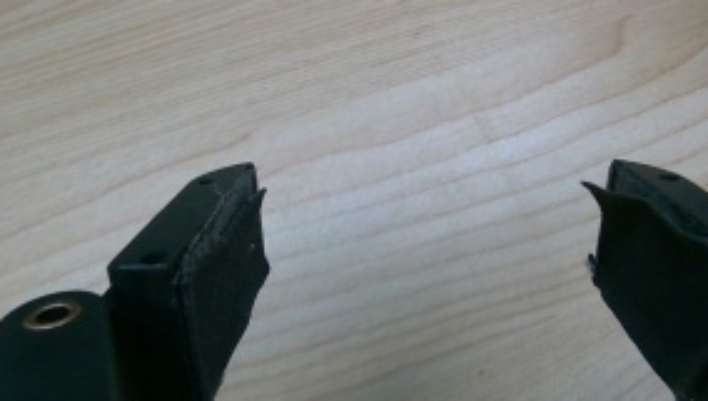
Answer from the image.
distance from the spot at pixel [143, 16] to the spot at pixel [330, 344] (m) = 0.135
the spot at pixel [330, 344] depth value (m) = 0.143
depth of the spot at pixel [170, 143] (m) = 0.174
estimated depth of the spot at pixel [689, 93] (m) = 0.169
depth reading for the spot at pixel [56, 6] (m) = 0.202
